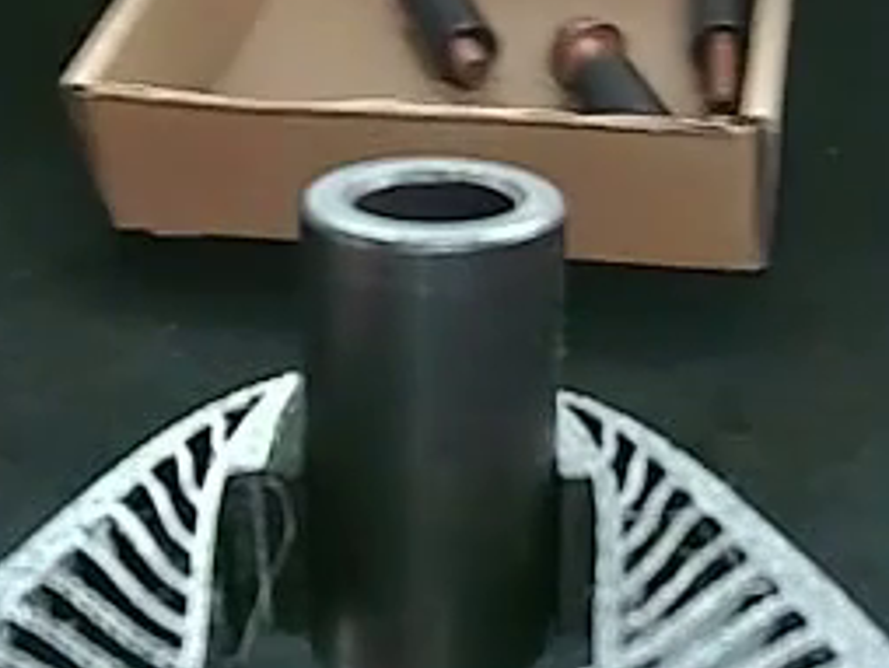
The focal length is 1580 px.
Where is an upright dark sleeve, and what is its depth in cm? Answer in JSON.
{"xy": [435, 365], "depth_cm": 11.6}
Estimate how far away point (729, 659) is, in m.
0.10
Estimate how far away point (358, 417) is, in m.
0.12
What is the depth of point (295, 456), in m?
0.13
